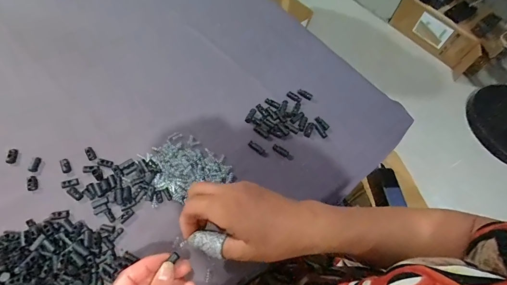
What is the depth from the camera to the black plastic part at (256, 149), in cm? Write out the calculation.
Opposite edges: (249, 142), (267, 156)
Physical size across the line of sight ≈ 3.4 cm
Apparent size = √((267 - 249)² + (156 - 142)²) = 23 px
Focal length ≈ 280 px
Distance = focal length · physical size / apparent size = 280 · 3.4 / 23 = 41.4 cm
